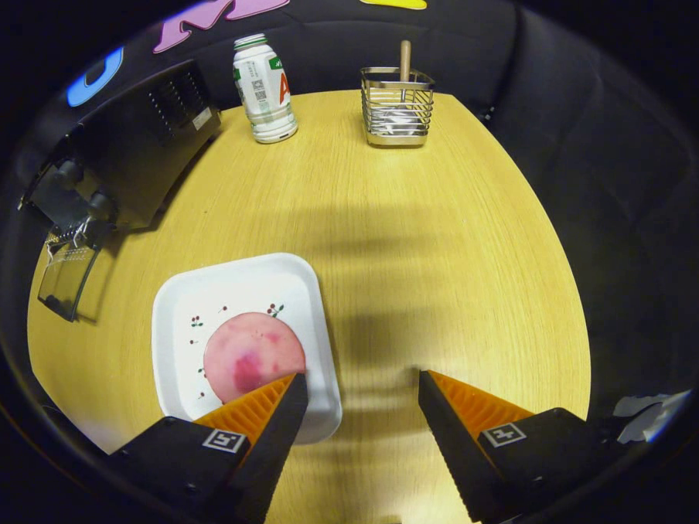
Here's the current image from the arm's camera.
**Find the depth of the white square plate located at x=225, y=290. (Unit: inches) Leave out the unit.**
7.8

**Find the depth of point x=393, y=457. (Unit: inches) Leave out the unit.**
4.9

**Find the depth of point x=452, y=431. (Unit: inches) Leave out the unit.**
2.9

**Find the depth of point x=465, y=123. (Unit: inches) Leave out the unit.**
12.0

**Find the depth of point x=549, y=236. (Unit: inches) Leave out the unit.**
7.9

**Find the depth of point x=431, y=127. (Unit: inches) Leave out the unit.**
11.8

